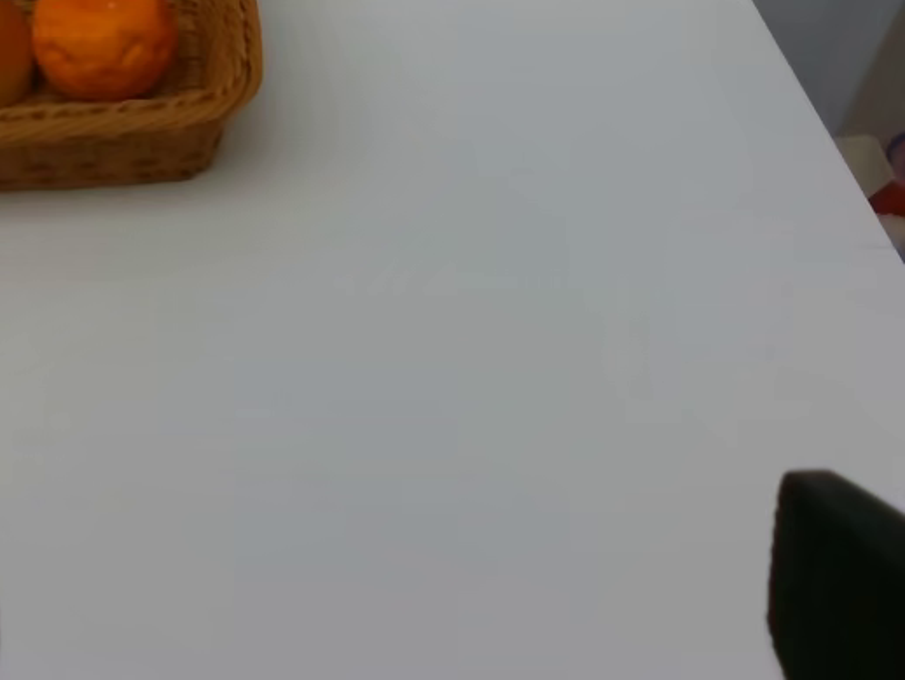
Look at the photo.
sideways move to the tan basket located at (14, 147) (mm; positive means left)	156
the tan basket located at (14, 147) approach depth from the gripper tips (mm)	376
